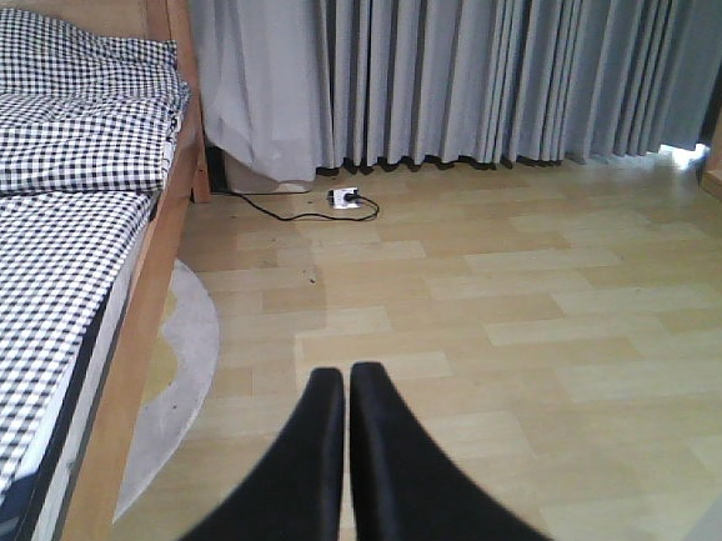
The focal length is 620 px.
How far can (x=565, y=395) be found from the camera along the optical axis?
1.50m

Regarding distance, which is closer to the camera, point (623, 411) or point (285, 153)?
point (623, 411)

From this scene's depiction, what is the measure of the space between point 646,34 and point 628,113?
0.32 meters

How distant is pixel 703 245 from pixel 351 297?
48.62 inches

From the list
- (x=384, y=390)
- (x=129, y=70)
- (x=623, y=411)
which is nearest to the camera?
(x=384, y=390)

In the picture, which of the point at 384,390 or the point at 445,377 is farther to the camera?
the point at 445,377

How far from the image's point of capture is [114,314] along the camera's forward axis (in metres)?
1.00

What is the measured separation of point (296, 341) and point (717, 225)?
63.34 inches

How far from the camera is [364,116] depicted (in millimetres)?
2506

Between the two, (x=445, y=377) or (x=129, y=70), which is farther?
(x=129, y=70)

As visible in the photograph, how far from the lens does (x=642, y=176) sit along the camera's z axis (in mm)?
2643

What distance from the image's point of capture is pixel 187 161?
1.85 meters

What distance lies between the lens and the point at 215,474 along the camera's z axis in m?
1.27

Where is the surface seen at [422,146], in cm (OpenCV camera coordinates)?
(26.2, -52.1, 260.2)

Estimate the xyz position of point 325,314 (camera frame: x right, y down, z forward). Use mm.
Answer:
(-99, 124, 1752)

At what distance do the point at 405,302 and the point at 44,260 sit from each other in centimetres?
103.1

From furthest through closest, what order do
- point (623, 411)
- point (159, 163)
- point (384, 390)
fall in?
point (623, 411) > point (159, 163) > point (384, 390)

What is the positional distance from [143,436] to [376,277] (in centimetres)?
85.2

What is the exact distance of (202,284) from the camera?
1.87 meters

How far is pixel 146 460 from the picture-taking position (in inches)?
50.49

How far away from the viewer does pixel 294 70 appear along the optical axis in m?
2.23

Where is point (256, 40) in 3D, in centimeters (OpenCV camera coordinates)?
(-36.4, -80.7, 215.1)

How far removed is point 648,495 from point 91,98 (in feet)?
5.26
